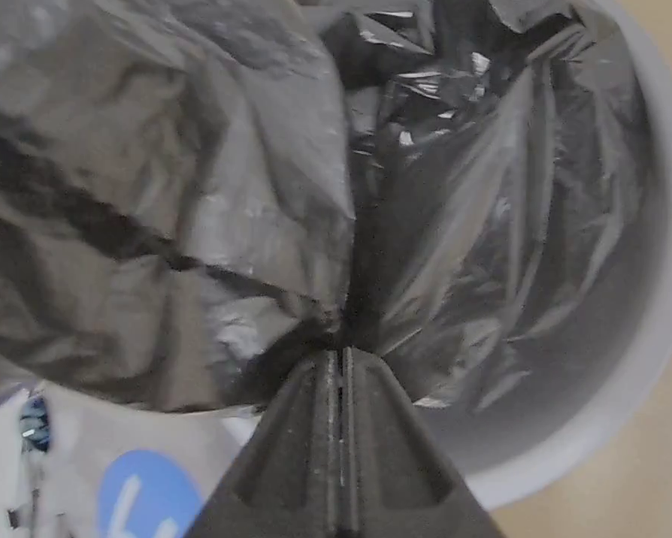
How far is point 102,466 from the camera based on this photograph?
8.08 inches

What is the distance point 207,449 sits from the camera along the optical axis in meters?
0.188

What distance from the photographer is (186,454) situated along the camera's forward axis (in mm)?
187

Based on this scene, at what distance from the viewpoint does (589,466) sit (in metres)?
0.282

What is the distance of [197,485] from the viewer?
176mm

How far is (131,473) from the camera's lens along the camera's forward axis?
0.637 feet

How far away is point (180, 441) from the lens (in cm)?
19.2

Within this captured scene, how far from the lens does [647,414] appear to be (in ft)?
0.850

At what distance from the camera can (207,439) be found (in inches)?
7.60
